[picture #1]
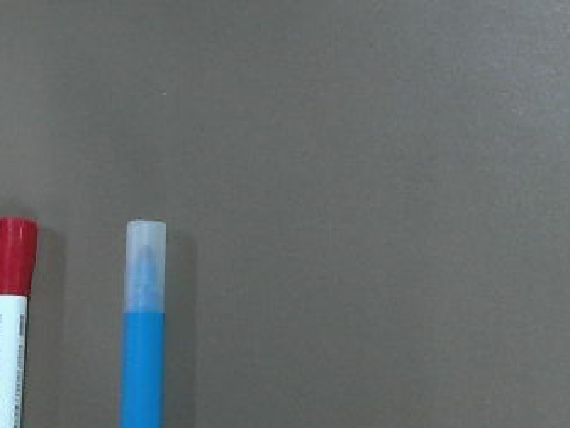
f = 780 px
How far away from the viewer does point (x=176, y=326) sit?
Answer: 31.4cm
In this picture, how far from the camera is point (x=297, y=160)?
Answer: 31.8cm
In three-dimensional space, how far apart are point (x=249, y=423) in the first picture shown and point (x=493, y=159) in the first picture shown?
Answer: 14.0cm
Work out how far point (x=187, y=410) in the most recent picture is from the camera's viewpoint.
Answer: 30.7cm
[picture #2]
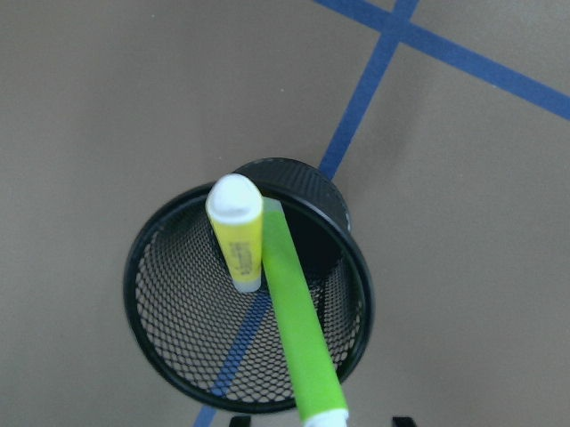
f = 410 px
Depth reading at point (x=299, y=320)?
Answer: 13.9cm
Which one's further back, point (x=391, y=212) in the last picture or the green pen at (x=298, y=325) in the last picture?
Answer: Point (x=391, y=212) in the last picture
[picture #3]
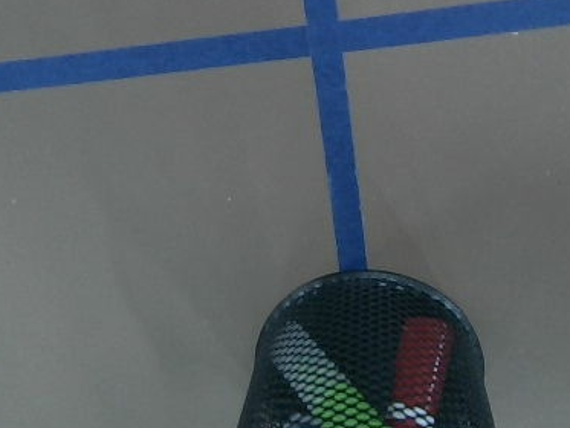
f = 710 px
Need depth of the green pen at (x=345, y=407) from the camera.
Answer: 19.7cm
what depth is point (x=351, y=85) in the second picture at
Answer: 21.5cm
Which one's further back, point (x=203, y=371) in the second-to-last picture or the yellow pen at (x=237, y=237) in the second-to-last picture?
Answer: Point (x=203, y=371) in the second-to-last picture
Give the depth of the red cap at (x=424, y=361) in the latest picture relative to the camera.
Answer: 21.5cm
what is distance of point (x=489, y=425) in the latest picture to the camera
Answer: 21.5cm
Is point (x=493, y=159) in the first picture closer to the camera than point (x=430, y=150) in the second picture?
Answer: No
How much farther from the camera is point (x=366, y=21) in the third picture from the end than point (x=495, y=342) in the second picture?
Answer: 8.3cm
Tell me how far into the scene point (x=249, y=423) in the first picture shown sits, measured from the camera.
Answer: 30.1cm
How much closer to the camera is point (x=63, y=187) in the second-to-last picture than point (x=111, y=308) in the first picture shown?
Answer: 7.6cm
